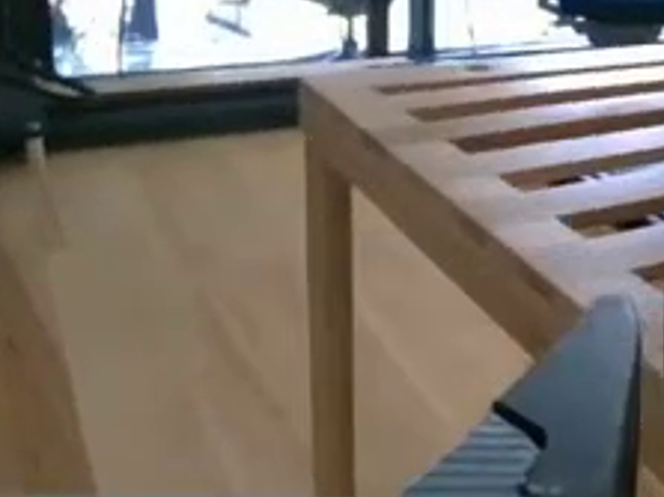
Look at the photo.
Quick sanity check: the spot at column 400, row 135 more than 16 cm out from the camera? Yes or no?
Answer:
yes
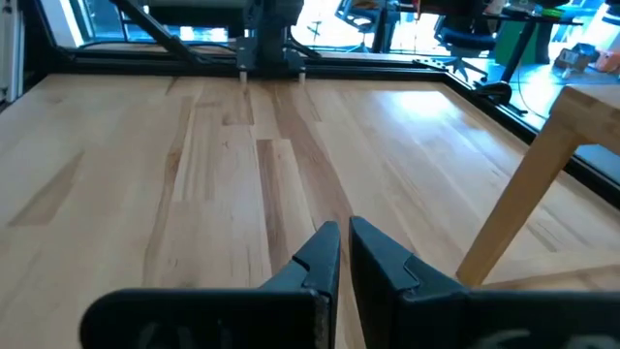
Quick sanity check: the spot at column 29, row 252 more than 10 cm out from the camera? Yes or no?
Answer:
yes
